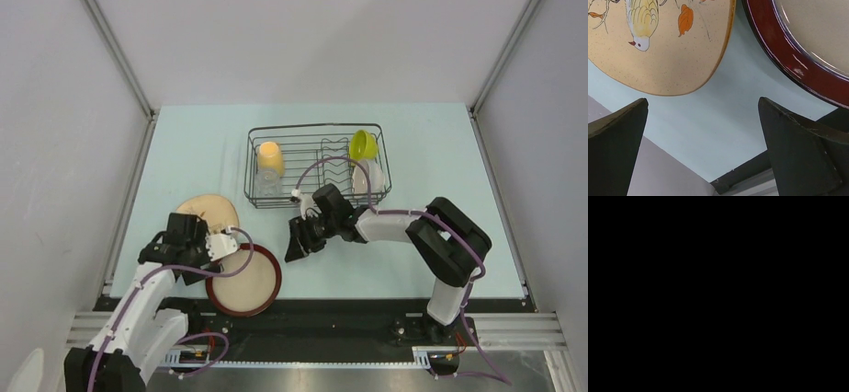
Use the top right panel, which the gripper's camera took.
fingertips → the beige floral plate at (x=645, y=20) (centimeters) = 9.6
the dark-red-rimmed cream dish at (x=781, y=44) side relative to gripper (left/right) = right
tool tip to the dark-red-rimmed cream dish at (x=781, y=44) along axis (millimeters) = 20
